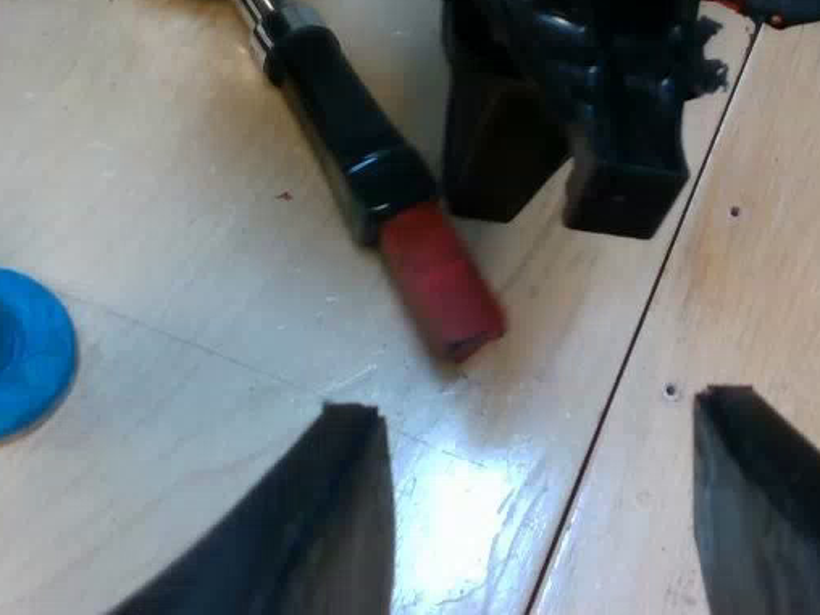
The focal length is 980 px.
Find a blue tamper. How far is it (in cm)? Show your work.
Location: (20, 349)
Opposite edges: (34, 280), (34, 425)
Apparent size = 425 - 280 = 145 px
Real size ≈ 4.2 cm
Distance from the camera = focal length · real size / apparent size = 980 · 4.2 / 145 = 28.4 cm
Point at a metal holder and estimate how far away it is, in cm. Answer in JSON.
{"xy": [313, 83], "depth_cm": 31.2}
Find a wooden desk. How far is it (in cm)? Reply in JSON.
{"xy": [136, 179], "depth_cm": 31.6}
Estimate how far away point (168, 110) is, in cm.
32.7
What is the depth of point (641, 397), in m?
0.313
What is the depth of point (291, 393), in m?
0.298
